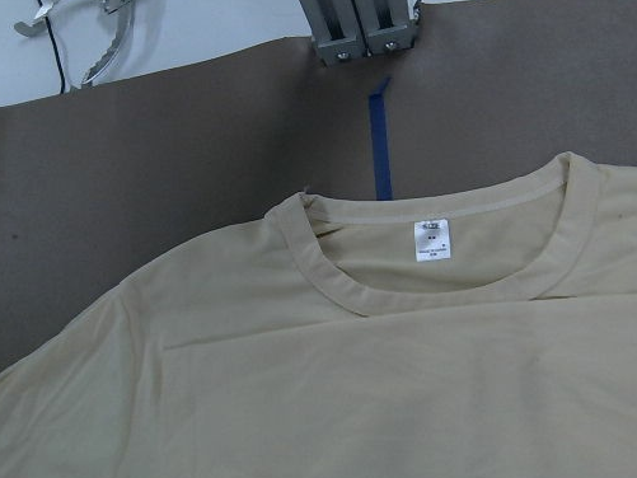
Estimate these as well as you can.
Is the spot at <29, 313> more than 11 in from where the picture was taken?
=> yes
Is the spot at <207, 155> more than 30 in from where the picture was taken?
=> no
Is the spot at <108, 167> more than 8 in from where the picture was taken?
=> yes
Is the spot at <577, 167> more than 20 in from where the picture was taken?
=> no
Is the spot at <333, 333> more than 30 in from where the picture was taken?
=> no
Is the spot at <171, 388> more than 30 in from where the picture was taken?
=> no
